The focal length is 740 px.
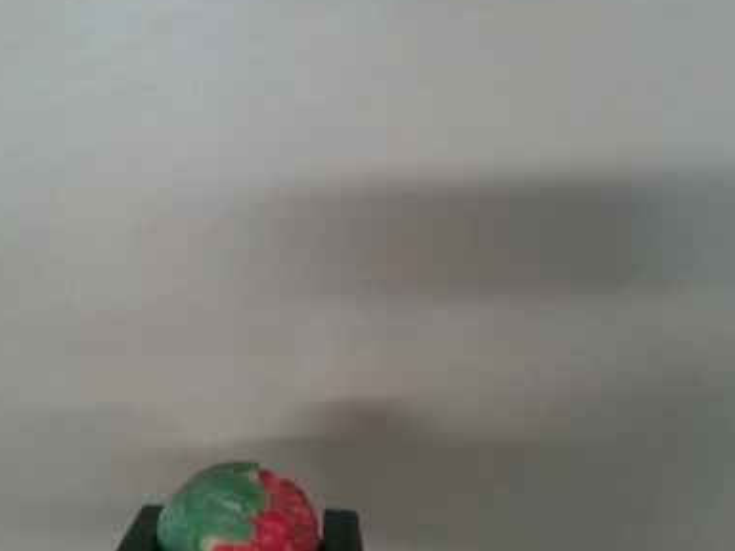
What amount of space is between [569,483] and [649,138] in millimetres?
96

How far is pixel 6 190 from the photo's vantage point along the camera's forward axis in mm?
195

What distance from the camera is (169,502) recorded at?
13.9 centimetres

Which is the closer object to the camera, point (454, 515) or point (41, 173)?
point (41, 173)

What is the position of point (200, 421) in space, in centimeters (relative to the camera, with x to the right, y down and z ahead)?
(-4.8, 4.2, 20.9)

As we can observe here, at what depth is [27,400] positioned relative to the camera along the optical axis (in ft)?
0.681

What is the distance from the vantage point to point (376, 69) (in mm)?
189

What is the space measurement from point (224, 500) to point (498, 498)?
0.345 ft

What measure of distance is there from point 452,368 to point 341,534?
2.84 inches

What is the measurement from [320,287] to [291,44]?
6.4 centimetres

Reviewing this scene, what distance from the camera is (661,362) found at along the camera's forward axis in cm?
20.5

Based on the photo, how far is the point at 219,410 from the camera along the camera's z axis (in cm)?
20.8

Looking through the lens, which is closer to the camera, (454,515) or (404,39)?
(404,39)

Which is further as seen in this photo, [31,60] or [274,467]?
[274,467]

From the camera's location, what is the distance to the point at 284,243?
0.198m

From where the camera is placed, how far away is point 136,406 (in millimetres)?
208

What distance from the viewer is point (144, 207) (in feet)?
0.643

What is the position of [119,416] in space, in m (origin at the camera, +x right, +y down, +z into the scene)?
(-0.072, 0.041, 0.208)

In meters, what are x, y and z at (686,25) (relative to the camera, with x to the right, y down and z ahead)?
(0.077, -0.061, 0.187)

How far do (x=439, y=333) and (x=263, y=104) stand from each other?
0.077 metres

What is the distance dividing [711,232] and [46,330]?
0.181 m
